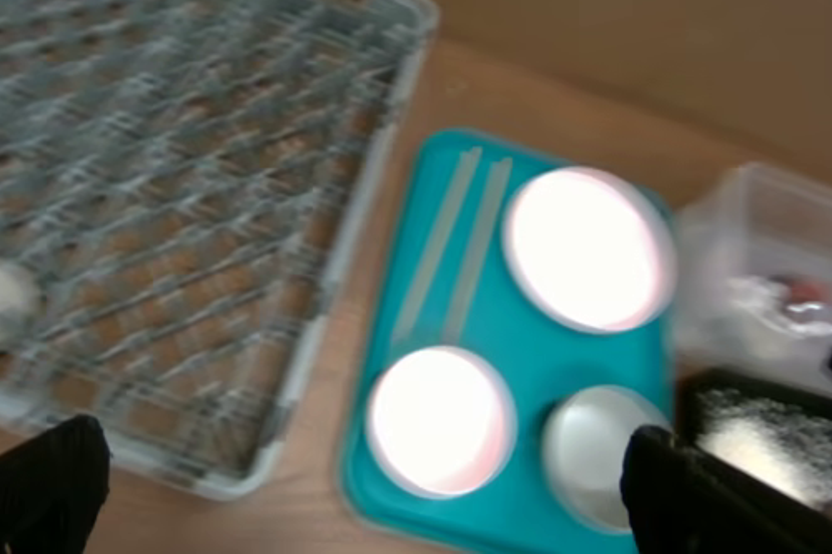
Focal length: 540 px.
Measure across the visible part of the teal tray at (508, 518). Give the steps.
Real size ≈ 31.0 cm
Edges: (376, 317), (670, 391)
Apparent size = √((670 - 376)² + (391 - 317)²) = 303 px
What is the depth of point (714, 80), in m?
0.64
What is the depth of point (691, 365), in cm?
56.8
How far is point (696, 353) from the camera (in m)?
0.56
